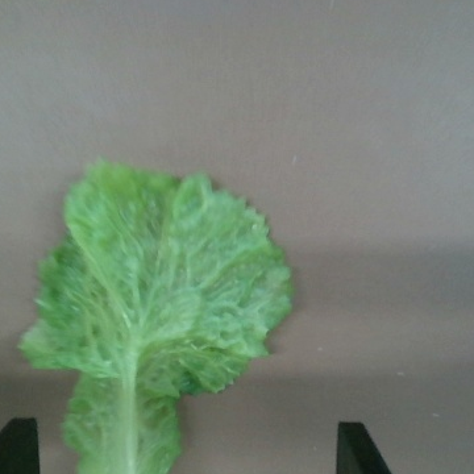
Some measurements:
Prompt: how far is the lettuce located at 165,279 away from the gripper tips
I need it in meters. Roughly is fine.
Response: about 0.08 m

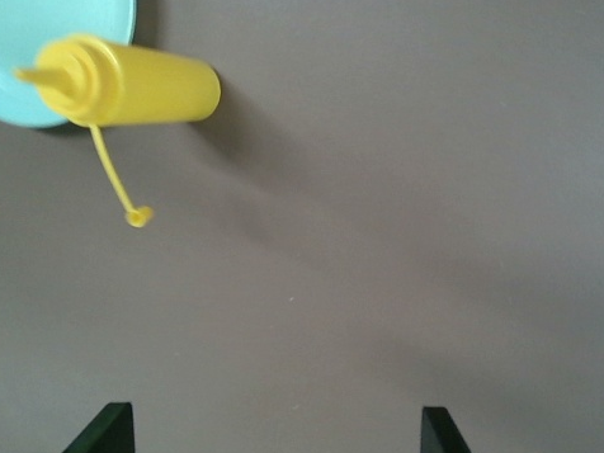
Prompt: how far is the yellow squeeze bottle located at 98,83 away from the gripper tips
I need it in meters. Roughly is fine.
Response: about 0.19 m

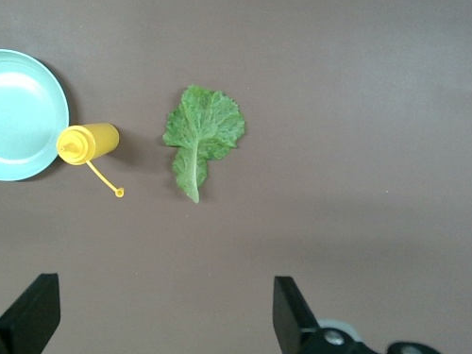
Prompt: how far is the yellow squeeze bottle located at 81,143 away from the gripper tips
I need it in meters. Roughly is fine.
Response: about 0.29 m

